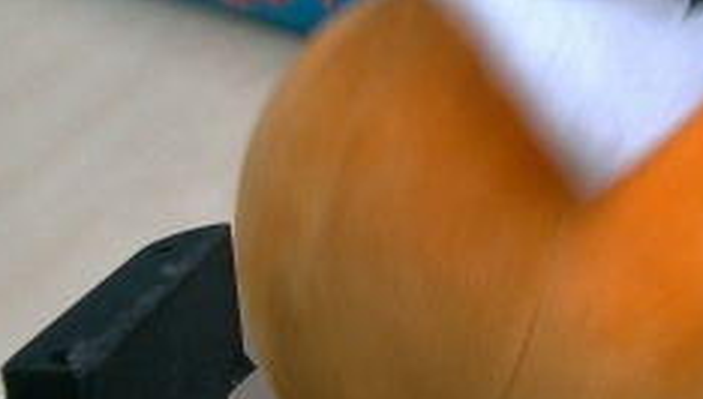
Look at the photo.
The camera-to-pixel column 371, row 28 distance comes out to 3.7 inches.
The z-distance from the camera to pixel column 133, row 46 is 10.4 inches.
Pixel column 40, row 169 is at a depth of 8.6 inches.
